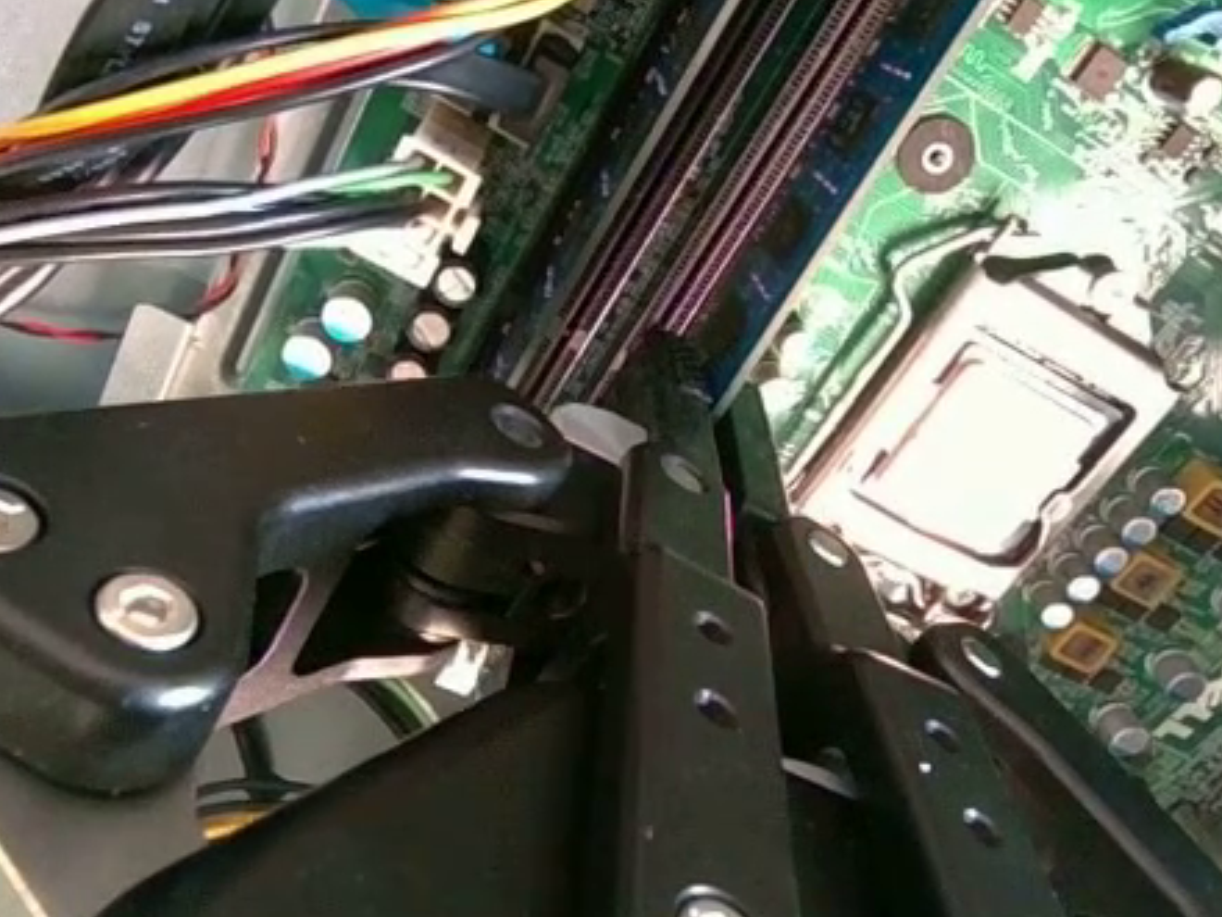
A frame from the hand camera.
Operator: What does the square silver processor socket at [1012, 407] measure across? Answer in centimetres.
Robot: Best guess: 5.5 cm.
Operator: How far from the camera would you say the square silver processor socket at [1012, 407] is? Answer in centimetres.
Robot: Around 18.7 cm.
